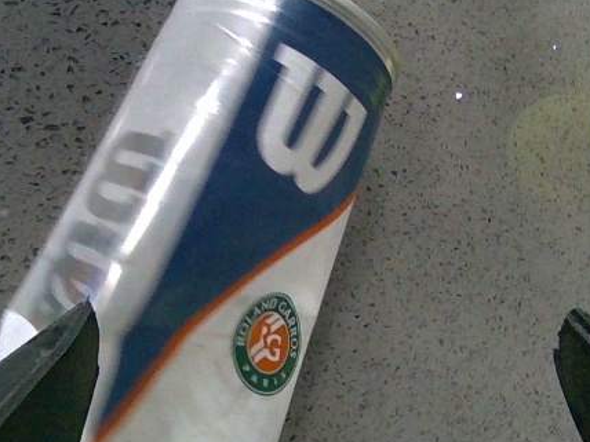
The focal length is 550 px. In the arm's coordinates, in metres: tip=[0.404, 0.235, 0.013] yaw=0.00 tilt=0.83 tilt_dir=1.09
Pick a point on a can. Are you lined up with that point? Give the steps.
Can: pixel (199, 230)
Where the gripper would land if it went straight down: (227, 315)
Offset right in the picture ≈ -0.010 m
Offset up in the picture ≈ 0.020 m
Picture right, in the arm's axes = (cos(yaw), sin(yaw)) = (cos(0.00), sin(0.00)) = (1.000, 0.000)
Picture up, in the arm's axes = (-sin(yaw), cos(yaw)) = (0.000, 1.000)
Move = offset right * picture right + offset up * picture up = -0.010 * (1.000, 0.000) + 0.020 * (0.000, 1.000) = (-0.010, 0.020) m
New position = tip + move = (0.404, 0.235) + (-0.010, 0.020) = (0.394, 0.255) m
Distance to move = sqrt((-0.010)^2 + 0.020^2) = 0.022 m
Lined up (within 0.02 m)? 0.022 >= 0.02, so no
